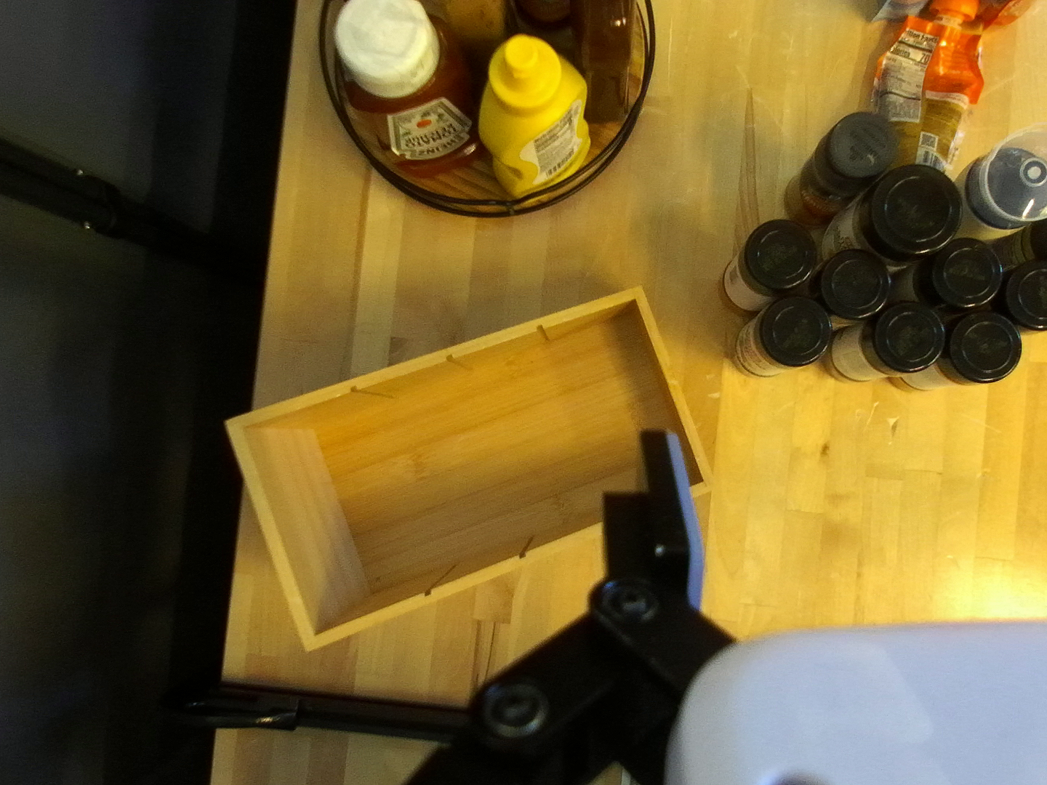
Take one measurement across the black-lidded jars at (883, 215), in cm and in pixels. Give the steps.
True size ≈ 5.1 cm
Opposite edges: (864, 192), (920, 257)
Apparent size = √((920 - 864)² + (257 - 192)²) = 86 px
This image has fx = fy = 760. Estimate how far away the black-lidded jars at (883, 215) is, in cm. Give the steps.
Distance = focal length × true size / apparent size = 760 × 5.1 / 86 = 45.1 cm
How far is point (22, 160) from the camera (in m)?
0.547
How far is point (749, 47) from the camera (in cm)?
58.4
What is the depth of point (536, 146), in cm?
46.6
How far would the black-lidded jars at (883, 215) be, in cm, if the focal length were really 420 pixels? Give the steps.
Distance = focal length × true size / apparent size = 420 × 5.1 / 86 = 24.9 cm
